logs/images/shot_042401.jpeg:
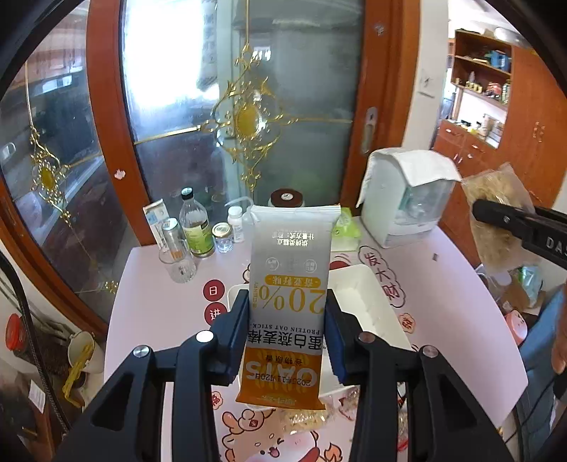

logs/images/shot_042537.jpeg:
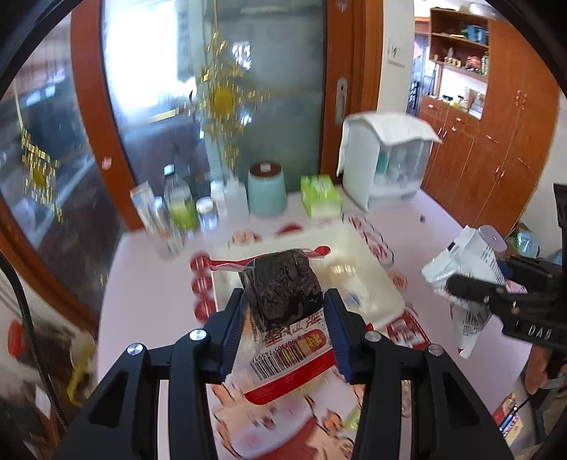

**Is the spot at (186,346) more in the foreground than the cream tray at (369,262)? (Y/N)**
Y.

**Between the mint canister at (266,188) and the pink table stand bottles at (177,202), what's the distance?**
238 mm.

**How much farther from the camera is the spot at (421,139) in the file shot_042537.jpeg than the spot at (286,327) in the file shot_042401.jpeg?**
395 mm.

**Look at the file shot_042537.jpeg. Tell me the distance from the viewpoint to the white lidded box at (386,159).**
531 mm.

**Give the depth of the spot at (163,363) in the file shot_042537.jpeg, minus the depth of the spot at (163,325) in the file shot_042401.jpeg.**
-371 mm.

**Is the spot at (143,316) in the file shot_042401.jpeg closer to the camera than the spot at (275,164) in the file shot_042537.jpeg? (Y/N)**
Y.

